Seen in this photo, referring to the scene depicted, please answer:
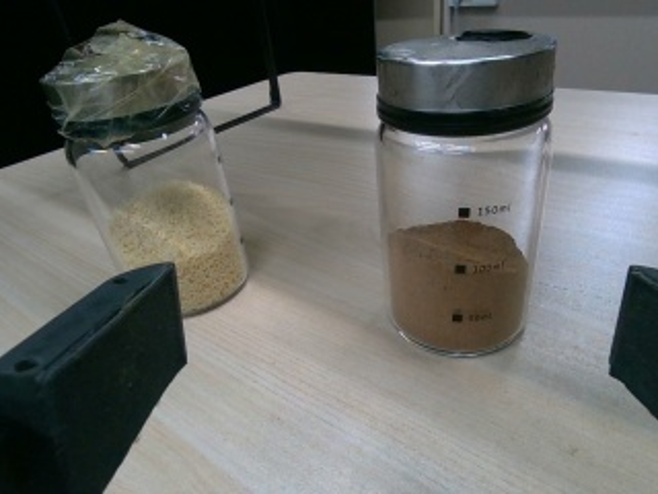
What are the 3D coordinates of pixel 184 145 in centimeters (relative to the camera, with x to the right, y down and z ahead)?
(-5.7, -4.0, 18.0)

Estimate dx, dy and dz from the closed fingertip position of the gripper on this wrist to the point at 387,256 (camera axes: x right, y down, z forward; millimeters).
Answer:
(8, -5, 62)

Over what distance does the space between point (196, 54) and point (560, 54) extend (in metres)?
1.152

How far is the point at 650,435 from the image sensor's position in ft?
0.442

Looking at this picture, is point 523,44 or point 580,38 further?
point 580,38

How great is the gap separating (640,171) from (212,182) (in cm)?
27.2

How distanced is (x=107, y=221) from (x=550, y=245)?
0.689 feet

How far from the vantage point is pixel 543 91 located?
125 millimetres

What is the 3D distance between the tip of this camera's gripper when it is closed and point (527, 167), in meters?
0.061

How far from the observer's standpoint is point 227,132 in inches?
17.58

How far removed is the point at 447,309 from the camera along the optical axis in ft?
0.522

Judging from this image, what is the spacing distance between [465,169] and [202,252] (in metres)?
0.122

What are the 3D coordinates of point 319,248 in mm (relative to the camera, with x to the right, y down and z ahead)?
(-5, 1, 251)

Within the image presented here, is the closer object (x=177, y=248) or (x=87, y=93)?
(x=87, y=93)

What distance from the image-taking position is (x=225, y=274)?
0.697 ft

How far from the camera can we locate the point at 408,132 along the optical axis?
13.4 cm

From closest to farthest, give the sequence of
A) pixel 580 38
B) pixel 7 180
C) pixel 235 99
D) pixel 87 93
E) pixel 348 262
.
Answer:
1. pixel 87 93
2. pixel 348 262
3. pixel 7 180
4. pixel 235 99
5. pixel 580 38

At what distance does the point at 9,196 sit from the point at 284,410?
12.93 inches

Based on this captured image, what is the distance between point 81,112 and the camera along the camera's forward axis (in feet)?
0.534

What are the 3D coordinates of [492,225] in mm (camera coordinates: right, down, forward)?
(52, -7, 138)

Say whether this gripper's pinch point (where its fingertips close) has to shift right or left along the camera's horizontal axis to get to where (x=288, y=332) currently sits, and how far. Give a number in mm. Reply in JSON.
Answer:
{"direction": "left", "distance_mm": 32}

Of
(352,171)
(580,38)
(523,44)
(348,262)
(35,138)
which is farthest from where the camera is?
(580,38)

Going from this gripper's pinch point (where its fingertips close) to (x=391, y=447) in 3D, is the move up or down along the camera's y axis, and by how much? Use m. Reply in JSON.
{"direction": "down", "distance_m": 0.057}

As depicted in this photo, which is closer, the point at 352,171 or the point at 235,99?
the point at 352,171

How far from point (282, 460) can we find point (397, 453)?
0.037m

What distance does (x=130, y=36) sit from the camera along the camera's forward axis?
17.1 cm

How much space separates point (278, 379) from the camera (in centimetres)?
17.4
